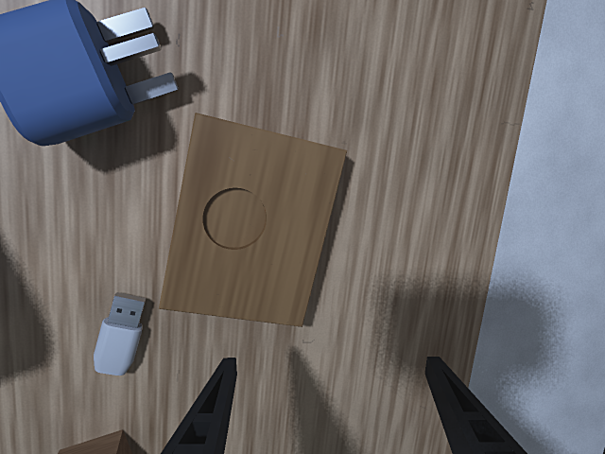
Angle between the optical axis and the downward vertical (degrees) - 19 degrees
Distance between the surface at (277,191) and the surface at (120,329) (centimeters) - 8.5 centimetres
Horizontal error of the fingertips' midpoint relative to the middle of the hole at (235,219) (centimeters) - 4.4 centimetres
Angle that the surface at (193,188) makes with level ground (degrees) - 0 degrees
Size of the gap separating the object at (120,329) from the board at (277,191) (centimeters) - 0.6 centimetres
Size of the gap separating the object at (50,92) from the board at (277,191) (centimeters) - 1.0 centimetres
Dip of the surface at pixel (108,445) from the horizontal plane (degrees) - 90 degrees
